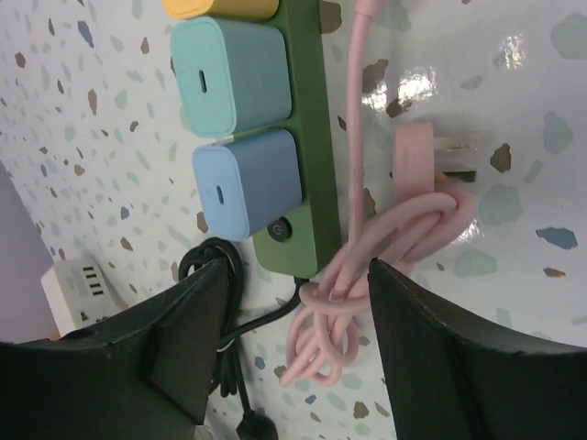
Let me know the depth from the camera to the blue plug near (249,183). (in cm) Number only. 14.7
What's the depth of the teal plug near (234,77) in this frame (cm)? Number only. 13.2
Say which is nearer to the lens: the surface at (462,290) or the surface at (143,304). surface at (143,304)
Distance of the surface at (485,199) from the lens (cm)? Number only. 16.9
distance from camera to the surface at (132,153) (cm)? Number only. 30.3
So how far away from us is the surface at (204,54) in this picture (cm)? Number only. 13.2
